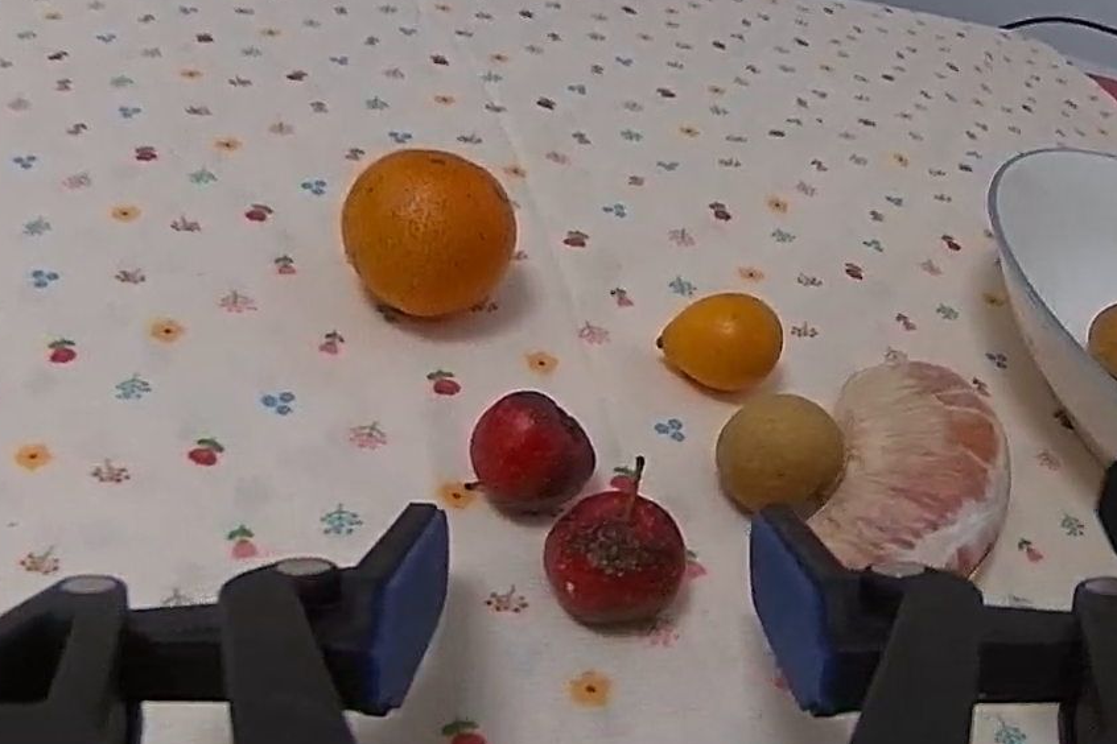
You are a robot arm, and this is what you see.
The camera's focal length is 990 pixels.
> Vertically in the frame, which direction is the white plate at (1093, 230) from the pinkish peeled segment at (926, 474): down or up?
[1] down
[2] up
[2]
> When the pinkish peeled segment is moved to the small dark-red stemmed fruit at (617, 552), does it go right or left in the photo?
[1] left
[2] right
[1]
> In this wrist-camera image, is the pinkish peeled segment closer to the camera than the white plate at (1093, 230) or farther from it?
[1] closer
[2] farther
[1]
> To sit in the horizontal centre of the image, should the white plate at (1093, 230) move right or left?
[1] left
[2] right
[1]
